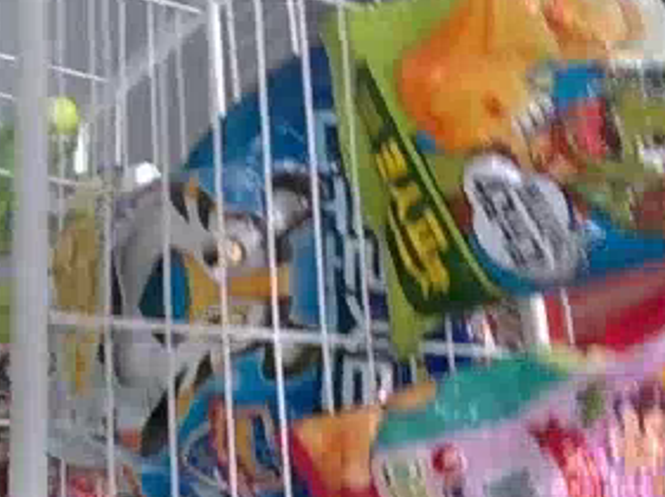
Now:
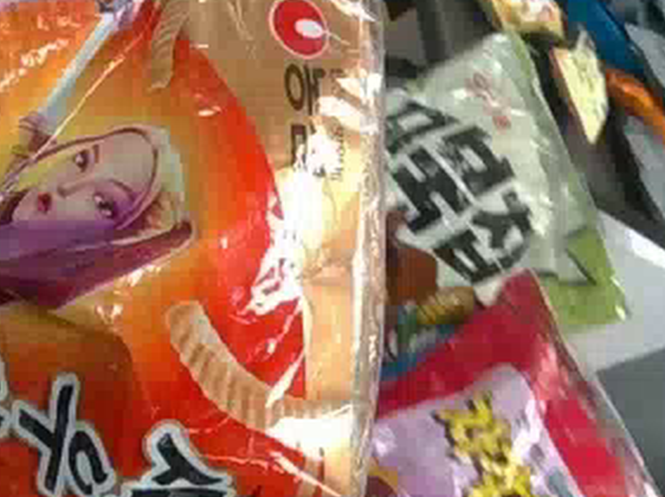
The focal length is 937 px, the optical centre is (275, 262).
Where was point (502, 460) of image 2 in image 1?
out of view
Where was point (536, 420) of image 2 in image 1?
out of view
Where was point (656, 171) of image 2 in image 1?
out of view
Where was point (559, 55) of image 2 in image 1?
out of view
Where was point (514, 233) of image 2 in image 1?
out of view
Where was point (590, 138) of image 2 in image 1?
out of view
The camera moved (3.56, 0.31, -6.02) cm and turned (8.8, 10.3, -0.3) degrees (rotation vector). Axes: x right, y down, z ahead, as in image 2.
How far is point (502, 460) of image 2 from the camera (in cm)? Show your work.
In image 1: out of view, so can't triangulate
Depth by eye ≈ 36.0 cm
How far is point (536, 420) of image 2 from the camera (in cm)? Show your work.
In image 1: out of view, so can't triangulate
Depth by eye ≈ 36.7 cm
